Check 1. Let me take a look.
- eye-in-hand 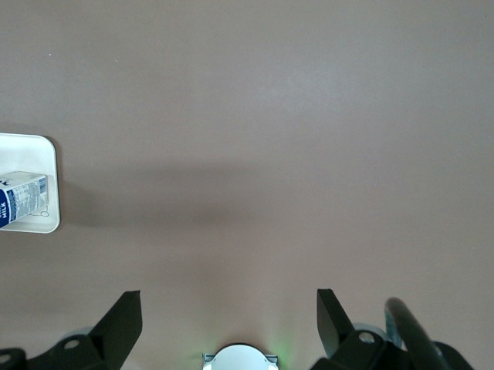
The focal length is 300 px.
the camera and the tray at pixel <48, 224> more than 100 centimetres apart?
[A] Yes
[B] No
[B] No
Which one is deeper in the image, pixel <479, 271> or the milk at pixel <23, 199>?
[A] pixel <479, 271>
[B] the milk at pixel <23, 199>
[A] pixel <479, 271>
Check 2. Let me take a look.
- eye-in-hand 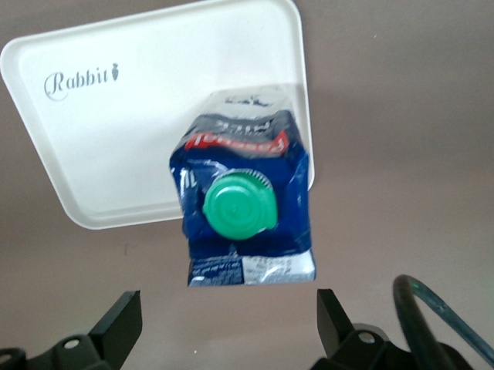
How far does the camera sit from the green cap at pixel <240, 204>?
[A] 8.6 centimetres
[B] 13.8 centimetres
[B] 13.8 centimetres
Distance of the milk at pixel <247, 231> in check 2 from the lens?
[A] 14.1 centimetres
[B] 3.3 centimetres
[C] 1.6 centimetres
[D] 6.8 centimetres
[A] 14.1 centimetres
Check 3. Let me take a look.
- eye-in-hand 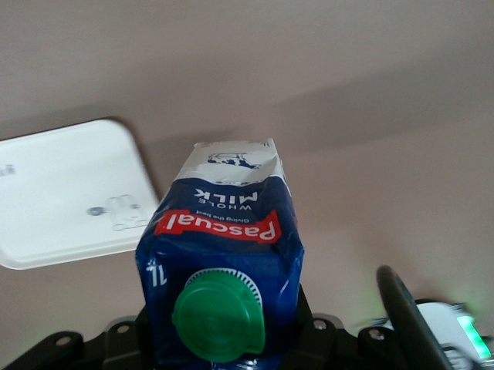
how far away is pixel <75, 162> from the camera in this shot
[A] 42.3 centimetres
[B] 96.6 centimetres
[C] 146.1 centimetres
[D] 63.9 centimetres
[A] 42.3 centimetres
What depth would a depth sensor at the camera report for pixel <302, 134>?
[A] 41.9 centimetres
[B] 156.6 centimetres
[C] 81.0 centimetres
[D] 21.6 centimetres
[A] 41.9 centimetres
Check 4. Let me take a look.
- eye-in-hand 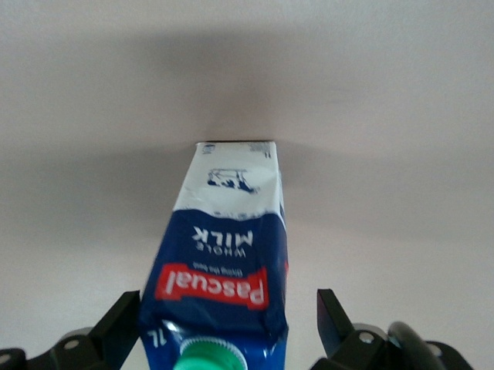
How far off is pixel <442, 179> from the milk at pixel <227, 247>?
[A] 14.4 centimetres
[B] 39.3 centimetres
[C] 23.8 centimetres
[C] 23.8 centimetres
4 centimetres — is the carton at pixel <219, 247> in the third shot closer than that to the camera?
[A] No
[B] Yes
[A] No
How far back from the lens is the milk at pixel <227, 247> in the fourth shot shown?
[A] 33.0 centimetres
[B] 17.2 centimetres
[B] 17.2 centimetres
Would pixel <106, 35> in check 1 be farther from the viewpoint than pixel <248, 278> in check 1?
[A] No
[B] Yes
[A] No
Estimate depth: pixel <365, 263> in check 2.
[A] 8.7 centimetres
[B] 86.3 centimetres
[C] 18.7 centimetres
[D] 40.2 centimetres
[D] 40.2 centimetres
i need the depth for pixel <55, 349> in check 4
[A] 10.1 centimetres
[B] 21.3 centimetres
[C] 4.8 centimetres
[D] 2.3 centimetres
[A] 10.1 centimetres
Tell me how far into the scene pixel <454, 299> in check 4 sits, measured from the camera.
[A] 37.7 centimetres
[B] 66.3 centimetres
[A] 37.7 centimetres
